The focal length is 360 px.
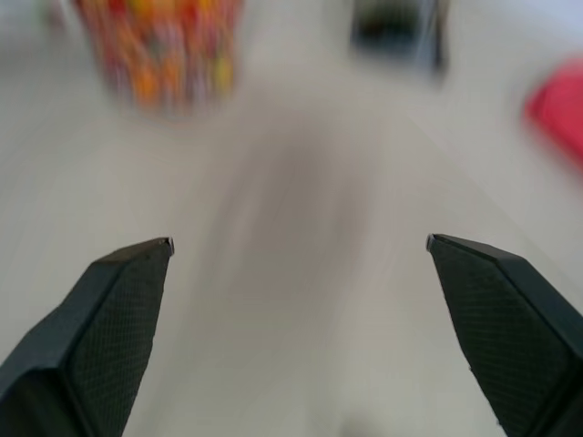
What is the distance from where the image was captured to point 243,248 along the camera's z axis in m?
0.227

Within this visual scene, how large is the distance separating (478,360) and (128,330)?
0.247 feet

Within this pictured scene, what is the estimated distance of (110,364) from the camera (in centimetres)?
6.6

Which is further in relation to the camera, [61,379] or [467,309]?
[467,309]

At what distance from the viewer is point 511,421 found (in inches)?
2.66

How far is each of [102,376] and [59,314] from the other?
0.013 m

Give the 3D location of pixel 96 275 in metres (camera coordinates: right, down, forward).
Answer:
(-0.038, 0.012, 0.071)

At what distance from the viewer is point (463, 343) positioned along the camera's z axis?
85mm

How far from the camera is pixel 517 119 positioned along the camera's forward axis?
14.07 inches

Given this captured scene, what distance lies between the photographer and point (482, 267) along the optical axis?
0.255 feet

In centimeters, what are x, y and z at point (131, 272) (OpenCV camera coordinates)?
(-3.3, 1.2, 7.6)

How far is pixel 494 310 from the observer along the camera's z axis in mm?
73

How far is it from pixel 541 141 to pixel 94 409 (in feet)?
1.337

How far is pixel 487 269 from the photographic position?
76 millimetres

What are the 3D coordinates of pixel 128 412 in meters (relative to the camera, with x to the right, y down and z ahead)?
(-0.032, 0.040, 0.073)

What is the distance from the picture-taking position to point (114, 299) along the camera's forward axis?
0.225 ft

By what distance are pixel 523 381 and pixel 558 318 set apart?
0.014 m

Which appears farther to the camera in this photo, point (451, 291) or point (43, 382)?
point (451, 291)

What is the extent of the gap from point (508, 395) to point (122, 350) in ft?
0.249
